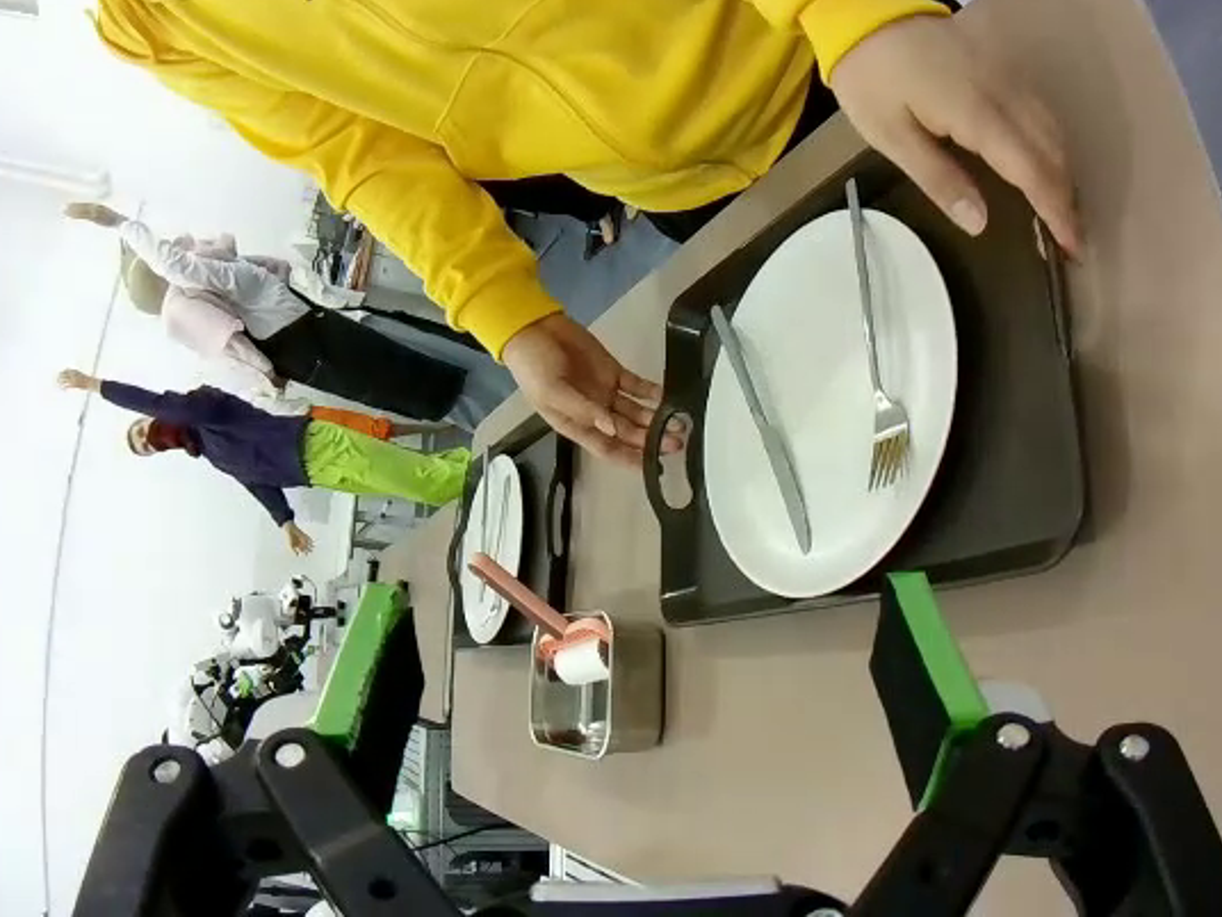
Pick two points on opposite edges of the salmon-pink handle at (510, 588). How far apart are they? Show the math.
Physical span: about 10.7 cm
Opposite edges: (472, 558), (564, 632)
Span in pixels = sqrt((564 - 472)^2 + (632 - 558)^2) = 118 px
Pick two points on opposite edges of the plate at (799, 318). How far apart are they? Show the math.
Physical span: about 25.4 cm
Opposite edges: (777, 591), (884, 214)
Span in pixels = sqrt((884 - 777)^2 + (591 - 214)^2) = 392 px
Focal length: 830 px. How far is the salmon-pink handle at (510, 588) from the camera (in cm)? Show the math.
Depth = focal length * physical span / span in pixels = 830 * 10.7 / 118 = 75.3 cm
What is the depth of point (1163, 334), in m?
0.34
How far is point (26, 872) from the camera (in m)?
3.03
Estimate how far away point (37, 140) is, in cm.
401.5
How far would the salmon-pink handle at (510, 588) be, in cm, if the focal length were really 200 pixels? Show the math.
Depth = focal length * physical span / span in pixels = 200 * 10.7 / 118 = 18.1 cm
